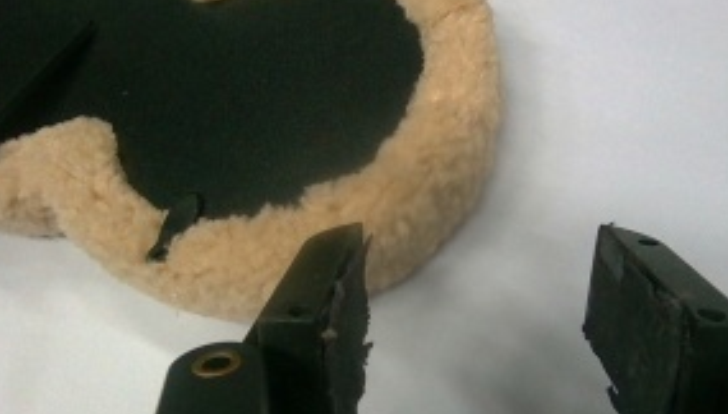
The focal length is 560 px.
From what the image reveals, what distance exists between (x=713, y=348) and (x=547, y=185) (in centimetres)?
9.0

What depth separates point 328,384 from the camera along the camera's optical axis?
2.85 inches

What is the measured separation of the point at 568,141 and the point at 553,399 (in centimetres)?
7.3

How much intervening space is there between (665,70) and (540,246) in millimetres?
70

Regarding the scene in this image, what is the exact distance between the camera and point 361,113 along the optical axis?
0.144 metres

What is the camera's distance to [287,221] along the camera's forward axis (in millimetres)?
130

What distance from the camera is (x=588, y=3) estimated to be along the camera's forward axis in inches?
7.16

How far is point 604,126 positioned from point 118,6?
161 mm

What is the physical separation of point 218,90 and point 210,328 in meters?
0.066

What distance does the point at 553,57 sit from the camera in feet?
0.569

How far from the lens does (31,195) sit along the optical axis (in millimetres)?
158

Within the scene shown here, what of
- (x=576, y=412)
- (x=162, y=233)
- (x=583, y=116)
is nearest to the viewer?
(x=576, y=412)

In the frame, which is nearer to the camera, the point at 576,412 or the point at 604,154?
the point at 576,412

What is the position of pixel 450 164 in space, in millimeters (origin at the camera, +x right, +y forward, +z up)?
(20, 129, 10)

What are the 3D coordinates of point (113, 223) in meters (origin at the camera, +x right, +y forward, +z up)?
(-0.061, 0.144, -0.004)

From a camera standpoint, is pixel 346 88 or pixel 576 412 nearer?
pixel 576 412

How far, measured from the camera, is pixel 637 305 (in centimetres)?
7.8

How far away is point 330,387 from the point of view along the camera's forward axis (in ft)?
0.238

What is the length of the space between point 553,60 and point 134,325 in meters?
0.148

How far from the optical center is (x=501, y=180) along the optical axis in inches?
6.08

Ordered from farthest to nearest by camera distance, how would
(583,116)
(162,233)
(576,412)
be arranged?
(583,116), (162,233), (576,412)

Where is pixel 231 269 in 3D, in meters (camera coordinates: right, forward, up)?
(-0.029, 0.128, -0.014)

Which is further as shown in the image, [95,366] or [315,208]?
[95,366]
